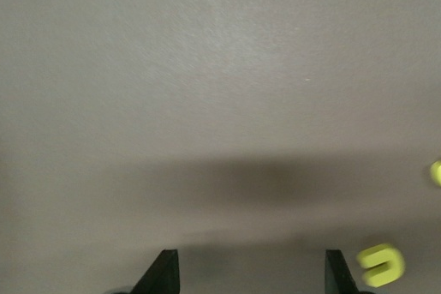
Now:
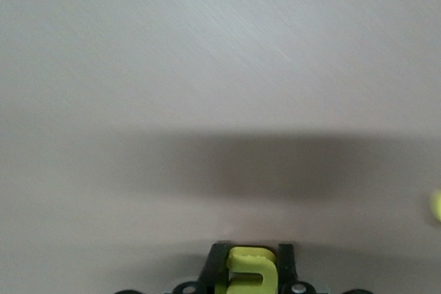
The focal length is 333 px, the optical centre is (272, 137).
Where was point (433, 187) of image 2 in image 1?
[427, 156]
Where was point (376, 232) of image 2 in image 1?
[393, 197]
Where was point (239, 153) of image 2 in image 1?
[286, 156]
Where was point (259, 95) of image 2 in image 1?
[294, 111]
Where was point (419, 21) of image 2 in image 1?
[396, 42]
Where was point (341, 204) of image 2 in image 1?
[365, 180]
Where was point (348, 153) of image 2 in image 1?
[364, 142]
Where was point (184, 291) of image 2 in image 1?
on the gripper
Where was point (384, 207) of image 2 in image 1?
[396, 177]
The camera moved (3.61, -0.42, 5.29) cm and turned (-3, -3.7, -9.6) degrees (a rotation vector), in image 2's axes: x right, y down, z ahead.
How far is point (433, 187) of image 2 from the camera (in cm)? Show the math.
Same point in image 1: (427, 156)
Lens distortion: small
Corrected for the turn = (427, 156) rotated by (3, 3.7, 9.6) degrees = (449, 167)
Shift in y = 167 − 187 = -20 px
Pixels from centre = 167 − 137 = 30 px
Depth = (focal length × move down − pixels from centre × move ahead) / shift = (333 × (-0.42) − 30 × 5.29) / (-20) = (-139.86 − 158.7) / (-20) = -298.56 / (-20) = 14.9 cm
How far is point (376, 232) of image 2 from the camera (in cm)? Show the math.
Same point in image 1: (393, 197)
Lens distortion: small
Corrected for the turn = (393, 197) rotated by (3, 3.7, 9.6) degrees = (406, 202)
Shift in x = 406 − 376 = 30 px
Pixels from centre = 406 − 272 = 134 px
Depth = (focal length × move right − pixels from centre × move ahead) / shift = (333 × 3.61 − 134 × 5.29) / 30 = (1202.13 − 708.86) / 30 = 493.27 / 30 = 16.4 cm
